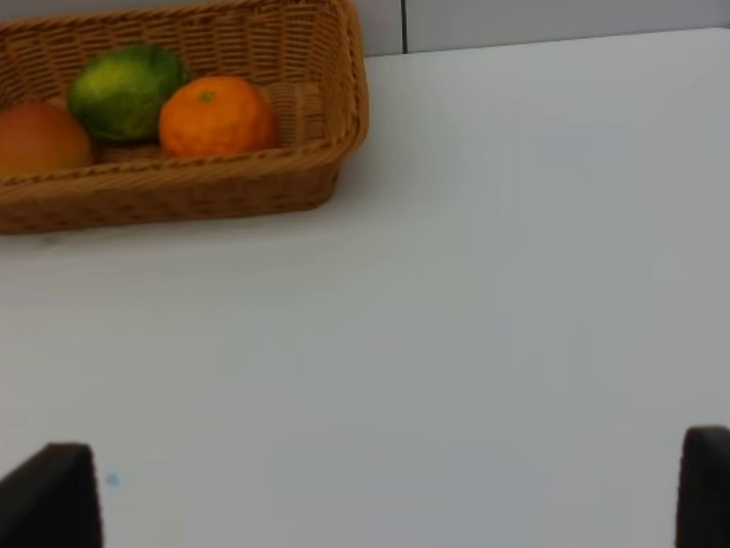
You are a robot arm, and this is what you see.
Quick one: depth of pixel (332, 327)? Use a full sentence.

The estimated depth of pixel (332, 327) from the camera is 0.486 m.

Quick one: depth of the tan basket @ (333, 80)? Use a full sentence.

The estimated depth of the tan basket @ (333, 80) from the camera is 0.582 m.

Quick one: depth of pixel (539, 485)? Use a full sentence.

The estimated depth of pixel (539, 485) from the camera is 0.410 m.

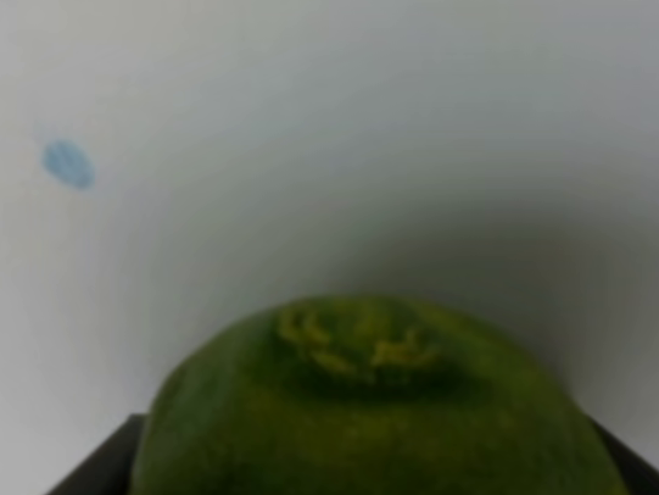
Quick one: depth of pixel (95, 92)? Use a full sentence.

The estimated depth of pixel (95, 92) from the camera is 0.112 m.

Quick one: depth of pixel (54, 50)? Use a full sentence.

The estimated depth of pixel (54, 50) from the camera is 0.110 m.

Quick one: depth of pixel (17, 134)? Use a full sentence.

The estimated depth of pixel (17, 134) from the camera is 0.116 m.

